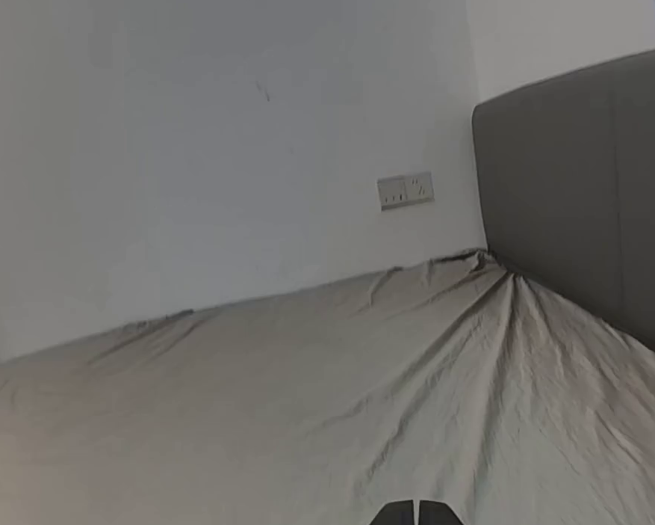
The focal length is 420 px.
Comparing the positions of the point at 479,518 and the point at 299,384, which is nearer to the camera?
the point at 479,518

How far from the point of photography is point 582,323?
0.72m

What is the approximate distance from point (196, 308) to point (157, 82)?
75.9 centimetres

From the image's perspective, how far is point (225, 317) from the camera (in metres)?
1.28

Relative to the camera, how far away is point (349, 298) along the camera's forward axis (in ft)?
3.91

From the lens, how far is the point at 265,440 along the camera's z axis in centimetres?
61.2

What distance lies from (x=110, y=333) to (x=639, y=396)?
1.53 metres

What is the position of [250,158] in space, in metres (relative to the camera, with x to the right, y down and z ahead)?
(-0.251, -0.328, 1.331)

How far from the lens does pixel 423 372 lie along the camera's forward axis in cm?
70.0

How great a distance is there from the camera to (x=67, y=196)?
1338 millimetres

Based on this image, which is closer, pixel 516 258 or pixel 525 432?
pixel 525 432

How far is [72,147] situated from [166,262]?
0.54 meters

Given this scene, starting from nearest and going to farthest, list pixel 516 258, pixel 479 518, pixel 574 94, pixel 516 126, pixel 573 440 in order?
pixel 479 518
pixel 573 440
pixel 574 94
pixel 516 126
pixel 516 258

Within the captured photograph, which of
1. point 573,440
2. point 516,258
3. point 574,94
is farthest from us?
point 516,258

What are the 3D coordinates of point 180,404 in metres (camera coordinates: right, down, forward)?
(-0.301, 0.267, 0.787)

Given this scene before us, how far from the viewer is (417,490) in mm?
433

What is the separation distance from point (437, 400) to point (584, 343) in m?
0.30

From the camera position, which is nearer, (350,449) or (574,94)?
(350,449)

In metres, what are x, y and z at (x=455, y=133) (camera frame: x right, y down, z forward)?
(0.403, -0.432, 1.312)

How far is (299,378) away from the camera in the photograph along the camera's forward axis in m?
0.78

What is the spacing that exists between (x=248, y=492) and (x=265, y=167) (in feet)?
3.38

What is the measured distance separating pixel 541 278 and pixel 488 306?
178 millimetres

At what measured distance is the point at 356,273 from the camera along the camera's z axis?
1409 mm
